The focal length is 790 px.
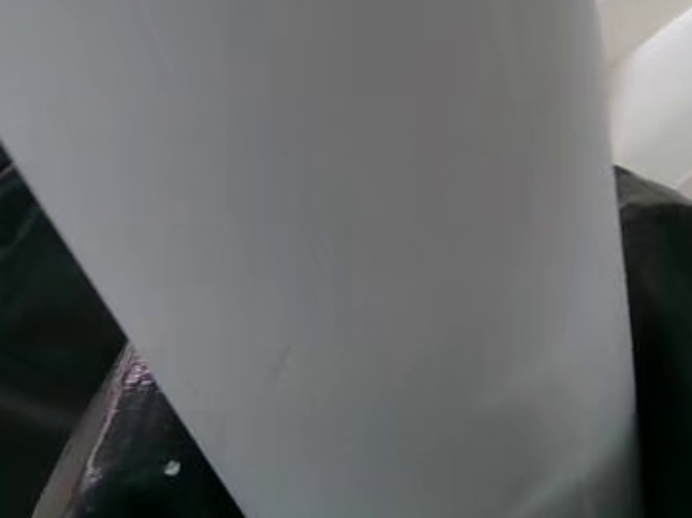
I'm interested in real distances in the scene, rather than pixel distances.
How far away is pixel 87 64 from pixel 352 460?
33 mm

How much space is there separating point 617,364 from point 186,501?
34 millimetres

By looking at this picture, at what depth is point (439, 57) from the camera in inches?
2.04

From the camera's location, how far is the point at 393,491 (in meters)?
0.06

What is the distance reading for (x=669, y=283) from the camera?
0.06 metres

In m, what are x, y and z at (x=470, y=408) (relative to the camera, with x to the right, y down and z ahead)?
(0.009, 0.010, 0.055)

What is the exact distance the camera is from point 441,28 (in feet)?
0.17

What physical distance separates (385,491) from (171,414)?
18 mm

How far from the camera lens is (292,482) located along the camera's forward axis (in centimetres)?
5.8

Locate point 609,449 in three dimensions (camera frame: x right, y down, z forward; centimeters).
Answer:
(2.0, 1.5, 6.1)

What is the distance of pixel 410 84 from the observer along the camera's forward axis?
52 millimetres

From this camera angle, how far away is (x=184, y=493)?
0.06 m

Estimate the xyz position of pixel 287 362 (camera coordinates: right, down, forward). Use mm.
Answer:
(-4, 7, 54)

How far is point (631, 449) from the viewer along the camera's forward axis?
6.4cm

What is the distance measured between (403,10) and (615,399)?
0.03m

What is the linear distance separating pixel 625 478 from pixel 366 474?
0.02 metres

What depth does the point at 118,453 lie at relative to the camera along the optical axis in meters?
0.06
